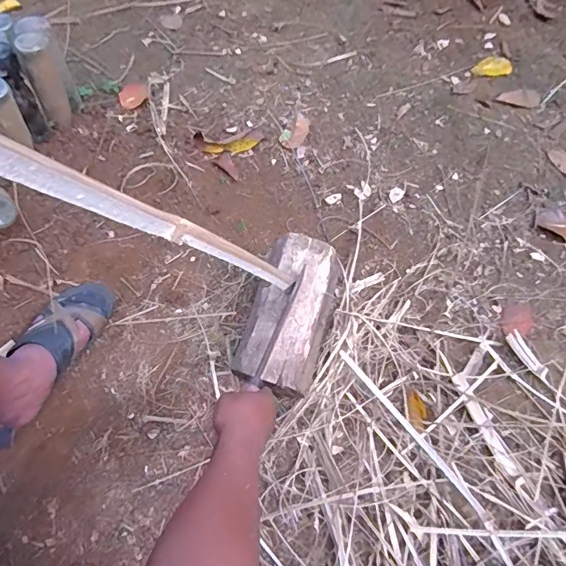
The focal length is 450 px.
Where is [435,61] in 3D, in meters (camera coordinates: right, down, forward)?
(0.405, -0.582, 1.234)

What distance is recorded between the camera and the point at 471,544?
0.726m

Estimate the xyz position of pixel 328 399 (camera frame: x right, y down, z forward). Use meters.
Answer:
(0.079, 0.206, 0.772)

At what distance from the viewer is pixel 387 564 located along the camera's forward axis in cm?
68.4

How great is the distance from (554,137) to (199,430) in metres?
1.070

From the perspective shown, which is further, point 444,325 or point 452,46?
point 452,46

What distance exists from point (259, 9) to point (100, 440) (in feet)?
3.885

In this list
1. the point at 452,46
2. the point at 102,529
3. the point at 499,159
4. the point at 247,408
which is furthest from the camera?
the point at 452,46

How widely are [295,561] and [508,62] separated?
130.0 centimetres

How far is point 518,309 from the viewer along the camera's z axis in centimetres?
88.9

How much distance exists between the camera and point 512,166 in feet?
3.491

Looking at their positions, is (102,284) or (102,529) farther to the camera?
(102,284)

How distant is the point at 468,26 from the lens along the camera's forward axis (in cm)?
130.2

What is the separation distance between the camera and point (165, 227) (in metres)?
0.419

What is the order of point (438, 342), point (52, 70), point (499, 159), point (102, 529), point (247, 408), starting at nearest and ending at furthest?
point (247, 408) → point (102, 529) → point (438, 342) → point (52, 70) → point (499, 159)

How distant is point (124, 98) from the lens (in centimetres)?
110.6

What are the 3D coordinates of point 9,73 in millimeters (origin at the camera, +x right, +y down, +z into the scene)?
(-512, -389, 877)

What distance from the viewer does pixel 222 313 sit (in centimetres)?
85.9

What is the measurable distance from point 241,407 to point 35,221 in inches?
24.28

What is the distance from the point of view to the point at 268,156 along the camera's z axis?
1.039 metres

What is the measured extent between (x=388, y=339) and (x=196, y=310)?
367 mm

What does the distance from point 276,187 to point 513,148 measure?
22.83 inches
